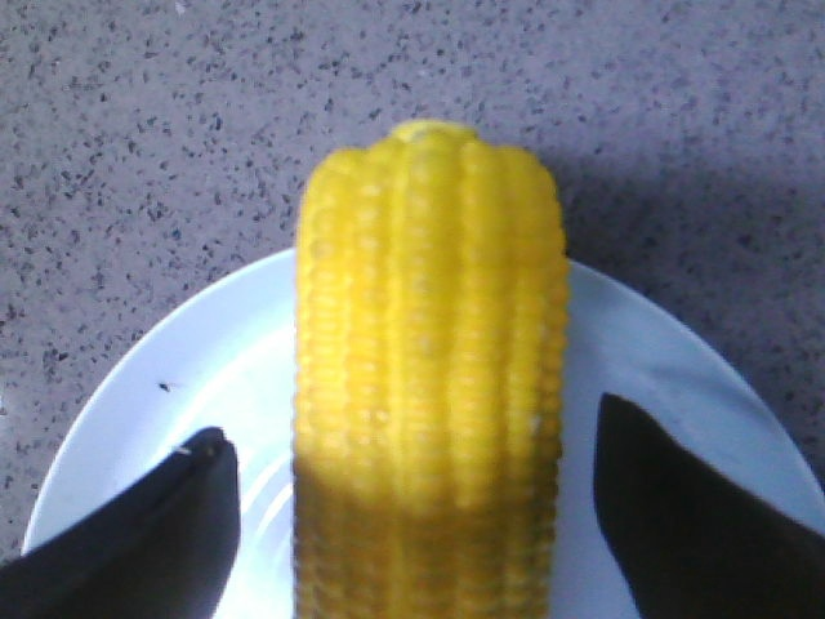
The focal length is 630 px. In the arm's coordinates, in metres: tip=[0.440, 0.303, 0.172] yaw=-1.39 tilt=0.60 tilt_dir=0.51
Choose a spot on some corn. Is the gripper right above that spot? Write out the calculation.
Corn: pixel (432, 374)
Going straight down, the gripper lands at: (424, 468)
Offset right in the picture: about 0.006 m
Offset up in the picture: about 0.015 m
Picture right, in the arm's axes = (cos(yaw), sin(yaw)) = (cos(-1.39), sin(-1.39)) = (0.180, -0.984)
Picture up, in the arm's axes = (-sin(yaw), cos(yaw)) = (0.984, 0.180)
Move = offset right * picture right + offset up * picture up = 0.006 * (0.180, -0.984) + 0.015 * (0.984, 0.180) = (0.016, -0.003) m
Goal = tip + move = (0.440, 0.303) + (0.016, -0.003) = (0.456, 0.300) m
Distance to move = sqrt(0.016^2 + (-0.003)^2) = 0.016 m
Lined up (within 0.02 m)? 0.016 < 0.02, so yes
